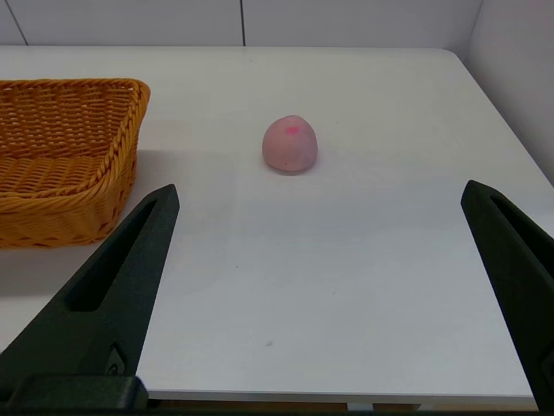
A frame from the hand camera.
Looking at this photo, what's the depth of the point at 518,390, in cm? Tell me briefly.
That's 22.9 cm.

At what distance from the camera does the basket at 24,167 appear, in cm? Tell me briefly. Answer "n/a" if you can't see it.
Around 40.3 cm.

Locate the peach and estimate the distance from the camera (cm). Answer "n/a" if you can't see it.
289,143, 37.5 cm

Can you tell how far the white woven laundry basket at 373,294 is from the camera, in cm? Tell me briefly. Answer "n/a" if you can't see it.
n/a

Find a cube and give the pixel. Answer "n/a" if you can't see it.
n/a

Quick one: the point at 122,127 nearer the lens than the point at 280,155?
yep

